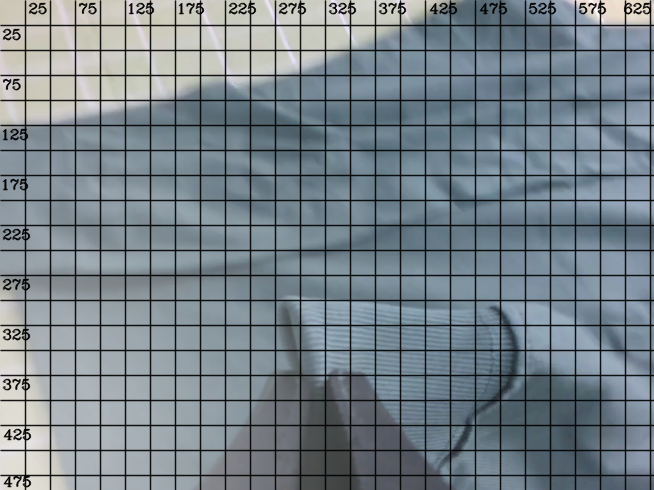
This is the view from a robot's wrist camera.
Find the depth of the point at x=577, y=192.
44.5 centimetres.

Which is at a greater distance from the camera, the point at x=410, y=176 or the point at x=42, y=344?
The point at x=410, y=176.

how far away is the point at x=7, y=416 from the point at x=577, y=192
35.9 centimetres.

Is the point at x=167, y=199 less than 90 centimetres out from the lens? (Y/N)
Y.

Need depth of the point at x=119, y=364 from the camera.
37.4 centimetres.

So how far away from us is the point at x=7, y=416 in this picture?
35.6 centimetres.

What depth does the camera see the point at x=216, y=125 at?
45.5 centimetres.

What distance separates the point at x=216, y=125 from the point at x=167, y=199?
6.4 centimetres.

